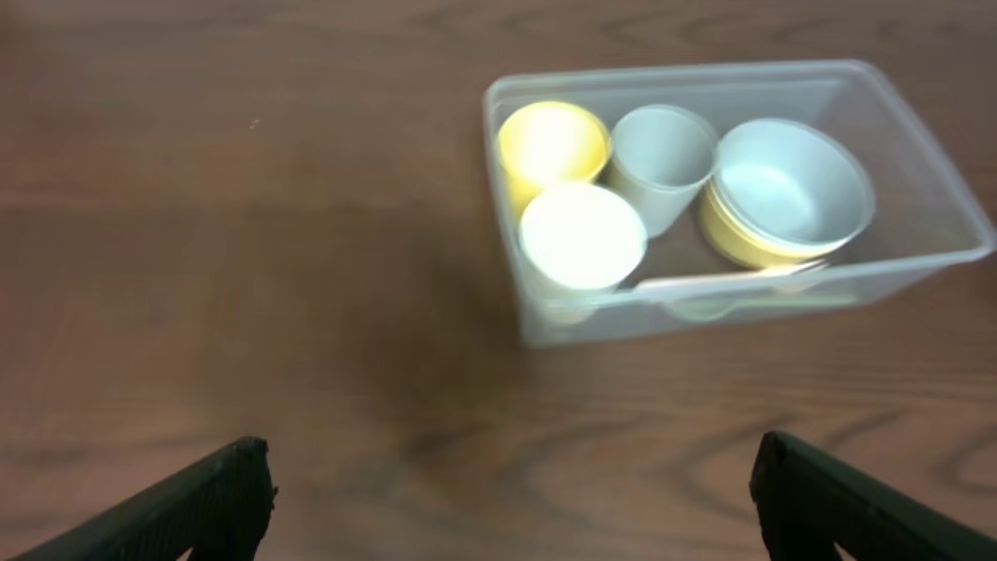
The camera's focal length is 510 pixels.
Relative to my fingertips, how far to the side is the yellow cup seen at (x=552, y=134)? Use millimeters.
right by 37 mm
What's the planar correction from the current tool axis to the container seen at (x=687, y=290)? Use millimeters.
right by 108 mm and down by 63 mm
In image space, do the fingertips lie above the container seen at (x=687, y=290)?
no
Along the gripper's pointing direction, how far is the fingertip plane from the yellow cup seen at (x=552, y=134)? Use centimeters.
32.2 cm
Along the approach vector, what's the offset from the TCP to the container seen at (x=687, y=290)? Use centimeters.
19.3 cm
